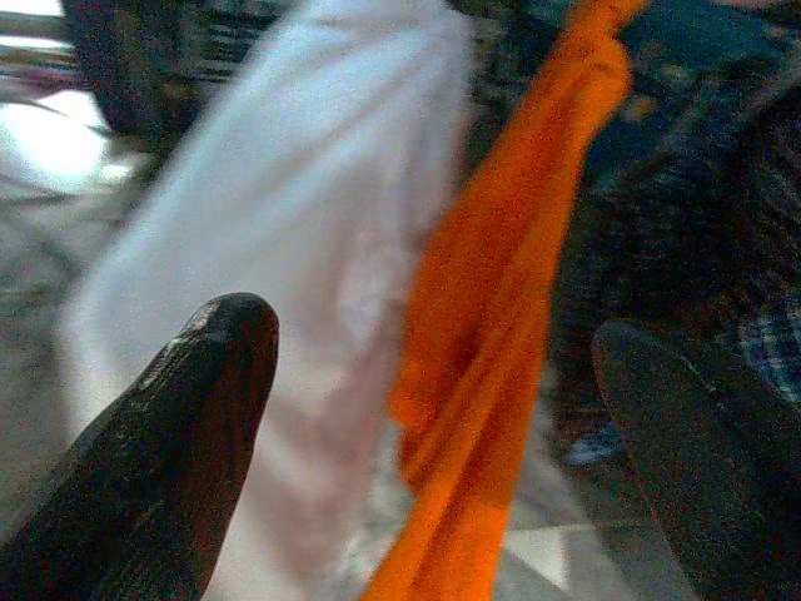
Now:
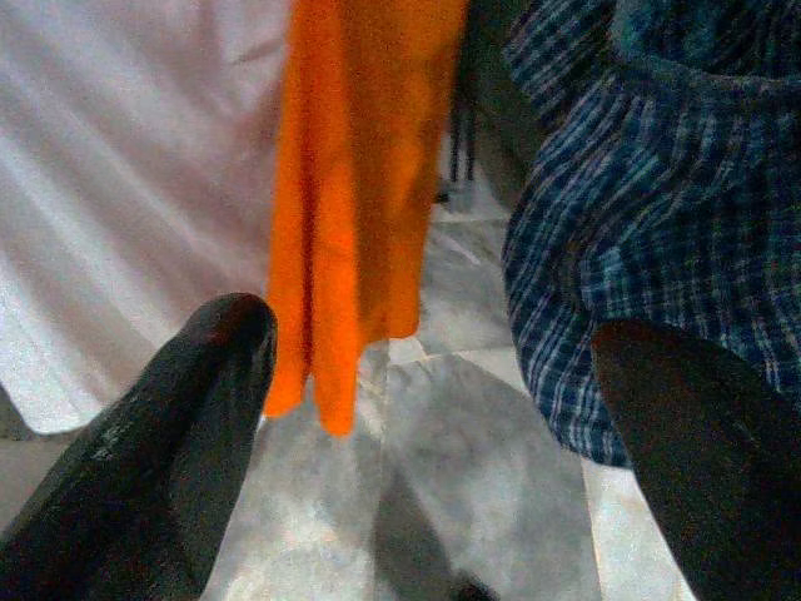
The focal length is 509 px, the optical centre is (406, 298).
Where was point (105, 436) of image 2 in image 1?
on the gripper
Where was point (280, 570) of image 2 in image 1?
out of view
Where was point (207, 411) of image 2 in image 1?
on the gripper
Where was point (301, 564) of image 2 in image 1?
out of view
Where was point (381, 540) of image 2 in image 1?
out of view
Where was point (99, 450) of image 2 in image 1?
on the gripper
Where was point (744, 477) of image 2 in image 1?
on the gripper
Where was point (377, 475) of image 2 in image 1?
out of view
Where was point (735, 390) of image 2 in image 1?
on the gripper
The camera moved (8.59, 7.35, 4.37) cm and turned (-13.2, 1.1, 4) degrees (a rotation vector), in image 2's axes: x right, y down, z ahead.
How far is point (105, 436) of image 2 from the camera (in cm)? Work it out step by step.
In image 1: it moves with the camera, so can't triangulate
Depth ≈ 6.0 cm
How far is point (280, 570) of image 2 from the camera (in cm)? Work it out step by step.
In image 1: out of view, so can't triangulate
Depth ≈ 62.4 cm
